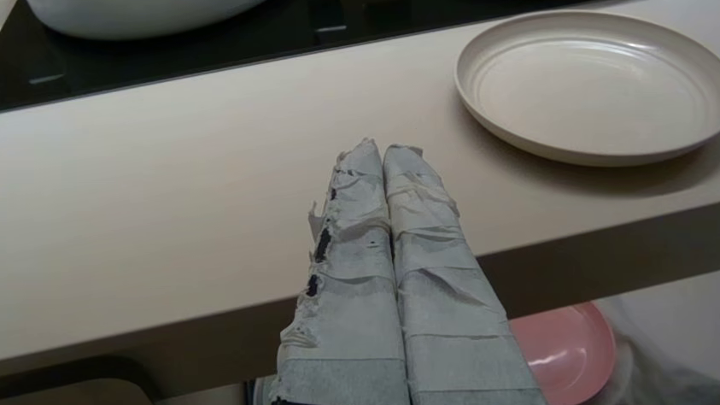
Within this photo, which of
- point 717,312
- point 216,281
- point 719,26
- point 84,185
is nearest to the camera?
point 216,281

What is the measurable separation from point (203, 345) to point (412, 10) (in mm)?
382

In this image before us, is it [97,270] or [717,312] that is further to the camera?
[717,312]

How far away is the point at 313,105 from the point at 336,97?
21 millimetres

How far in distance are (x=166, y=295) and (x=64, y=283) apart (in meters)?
0.071

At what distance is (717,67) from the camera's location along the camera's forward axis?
0.412m

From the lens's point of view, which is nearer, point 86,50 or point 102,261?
point 102,261

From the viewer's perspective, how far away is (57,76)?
51.5 cm

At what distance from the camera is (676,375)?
2.252 ft

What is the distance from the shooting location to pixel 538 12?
53.1 cm

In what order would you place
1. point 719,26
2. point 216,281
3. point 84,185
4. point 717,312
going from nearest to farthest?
point 216,281
point 84,185
point 719,26
point 717,312

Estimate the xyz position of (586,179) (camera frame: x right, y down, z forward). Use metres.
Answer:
(0.149, -0.016, 0.366)

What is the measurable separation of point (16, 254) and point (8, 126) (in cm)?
16.6

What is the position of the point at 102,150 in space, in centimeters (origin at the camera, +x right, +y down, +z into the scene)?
(-20.3, -4.2, 43.0)

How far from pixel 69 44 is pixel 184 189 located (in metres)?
0.293

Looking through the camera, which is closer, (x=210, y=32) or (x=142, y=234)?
(x=142, y=234)

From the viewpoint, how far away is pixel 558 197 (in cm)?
35.6

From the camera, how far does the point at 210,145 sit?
42.4 cm

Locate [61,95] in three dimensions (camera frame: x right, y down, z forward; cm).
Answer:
(-27.2, -9.9, 49.2)

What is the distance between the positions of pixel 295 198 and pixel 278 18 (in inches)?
10.46

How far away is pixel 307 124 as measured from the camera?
1.420 ft

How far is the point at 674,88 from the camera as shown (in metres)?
0.423

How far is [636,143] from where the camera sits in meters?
0.378
